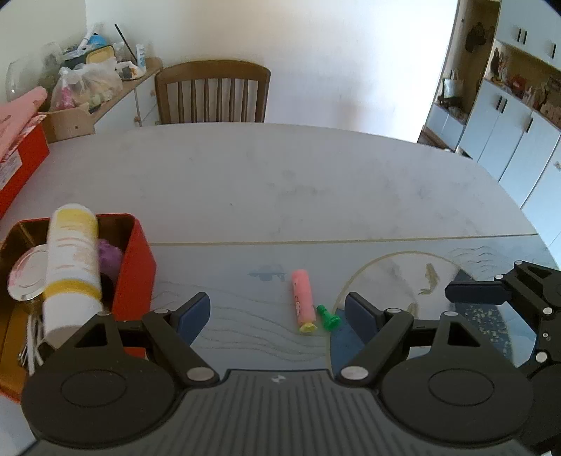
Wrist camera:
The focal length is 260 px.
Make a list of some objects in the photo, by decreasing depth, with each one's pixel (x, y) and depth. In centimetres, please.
white cabinet: [444, 125]; 225.8 cm
white handbag: [453, 86]; 209.8 cm
white cabinet: [484, 115]; 165.3 cm
wooden chair: [232, 70]; 85.4 cm
white cabinet: [146, 96]; 74.6 cm
white cabinet: [123, 116]; 60.4 cm
clear plastic bag: [93, 84]; 45.5 cm
pink tube: [306, 315]; 21.7 cm
green plastic pin: [330, 322]; 21.6 cm
purple object: [110, 257]; 19.6 cm
white cylindrical bottle: [72, 293]; 12.1 cm

